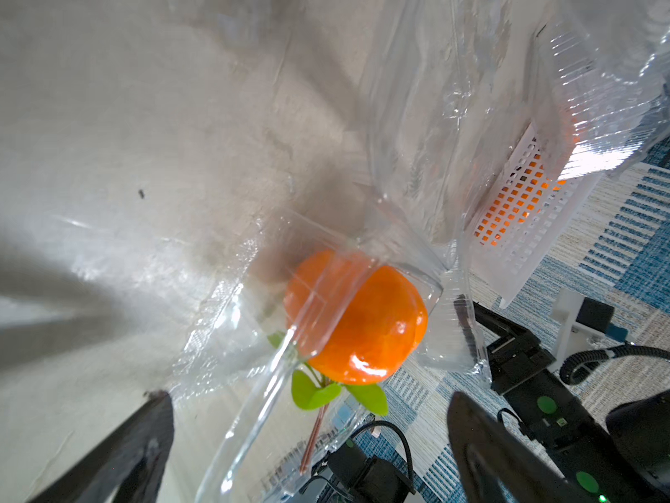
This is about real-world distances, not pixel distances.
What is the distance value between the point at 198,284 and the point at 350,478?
547mm

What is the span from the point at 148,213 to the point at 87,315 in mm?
35

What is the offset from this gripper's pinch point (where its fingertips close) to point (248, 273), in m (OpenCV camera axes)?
(-0.032, -0.039, 0.030)

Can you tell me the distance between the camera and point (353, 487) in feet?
1.648

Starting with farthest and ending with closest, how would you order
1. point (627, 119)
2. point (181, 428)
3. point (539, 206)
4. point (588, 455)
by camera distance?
point (539, 206) > point (588, 455) > point (627, 119) > point (181, 428)

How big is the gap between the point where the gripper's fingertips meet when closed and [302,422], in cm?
26.7

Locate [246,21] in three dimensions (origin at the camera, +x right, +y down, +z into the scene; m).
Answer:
(-0.024, -0.059, 0.073)

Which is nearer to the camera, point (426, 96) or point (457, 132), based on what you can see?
point (426, 96)

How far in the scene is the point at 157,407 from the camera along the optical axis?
79 mm

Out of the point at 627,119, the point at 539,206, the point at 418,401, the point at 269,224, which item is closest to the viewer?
the point at 269,224

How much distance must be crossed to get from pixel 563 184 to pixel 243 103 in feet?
1.514

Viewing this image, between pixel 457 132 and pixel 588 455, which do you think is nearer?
pixel 457 132

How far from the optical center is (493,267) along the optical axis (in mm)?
446

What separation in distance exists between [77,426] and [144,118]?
0.353ft

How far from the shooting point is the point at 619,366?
587 mm

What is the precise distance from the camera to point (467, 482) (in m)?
0.091

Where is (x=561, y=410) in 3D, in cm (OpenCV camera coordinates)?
(23.0, 15.3, 31.3)

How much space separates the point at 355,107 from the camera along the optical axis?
0.124 m

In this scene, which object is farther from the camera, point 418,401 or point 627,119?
point 418,401

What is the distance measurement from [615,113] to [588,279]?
503 mm

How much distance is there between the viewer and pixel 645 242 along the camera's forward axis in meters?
0.572

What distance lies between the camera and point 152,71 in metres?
0.063

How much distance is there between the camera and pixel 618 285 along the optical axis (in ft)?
1.935

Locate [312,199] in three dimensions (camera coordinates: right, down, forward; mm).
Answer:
(-11, -23, 133)

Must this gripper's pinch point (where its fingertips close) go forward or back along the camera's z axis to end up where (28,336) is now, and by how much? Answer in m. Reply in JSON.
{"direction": "back", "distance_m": 0.026}

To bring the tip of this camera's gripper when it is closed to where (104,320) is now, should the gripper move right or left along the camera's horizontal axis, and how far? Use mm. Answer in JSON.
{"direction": "left", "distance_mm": 66}

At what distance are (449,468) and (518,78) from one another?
31.97 inches
